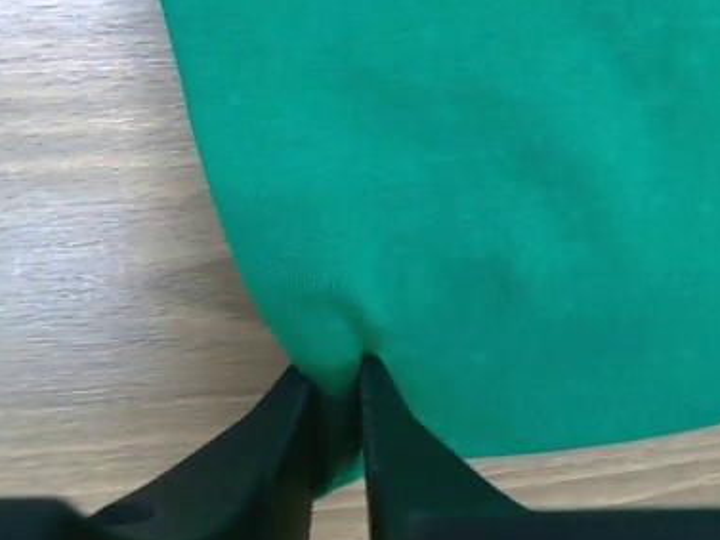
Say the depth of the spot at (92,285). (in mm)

141 mm.

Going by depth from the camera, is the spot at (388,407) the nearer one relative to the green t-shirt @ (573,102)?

Yes.

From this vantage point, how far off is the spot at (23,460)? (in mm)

152 mm.

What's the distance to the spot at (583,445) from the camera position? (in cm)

16.6 cm.

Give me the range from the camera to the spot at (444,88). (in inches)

5.3 in.

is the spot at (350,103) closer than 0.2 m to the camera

Yes.

